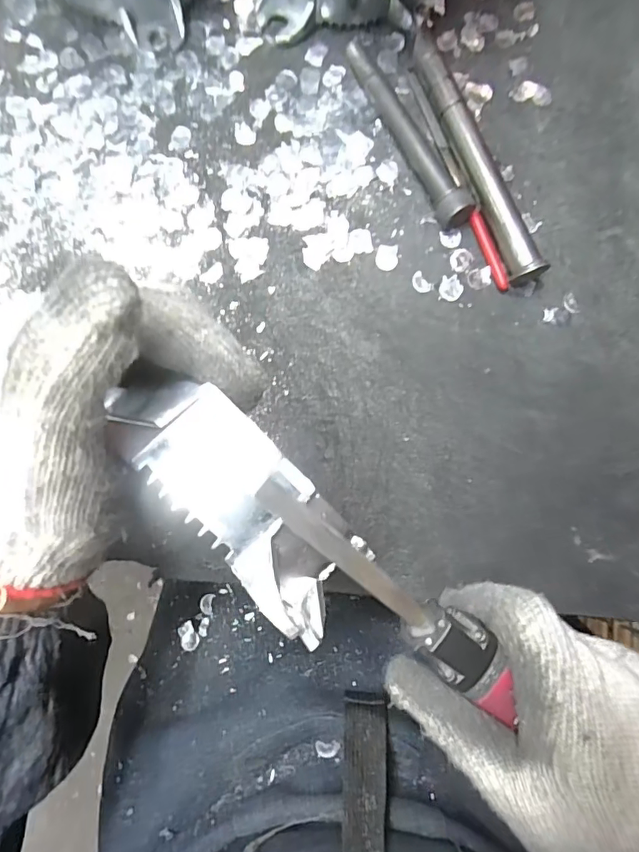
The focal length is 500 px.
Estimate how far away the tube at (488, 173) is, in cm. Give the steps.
Edges: (413, 40), (533, 277)
True span ≈ 18.1 cm
Span in pixels = √((533 - 413)² + (277 - 40)²) = 266 px
Distance = focal length × true span / span in pixels = 500 × 18.1 / 266 = 34.0 cm
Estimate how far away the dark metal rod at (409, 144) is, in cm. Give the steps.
Edges: (347, 45), (465, 223)
True span ≈ 14.5 cm
Span in pixels = √((465 - 347)² + (223 - 45)²) = 214 px
Distance = focal length × true span / span in pixels = 500 × 14.5 / 214 = 33.9 cm
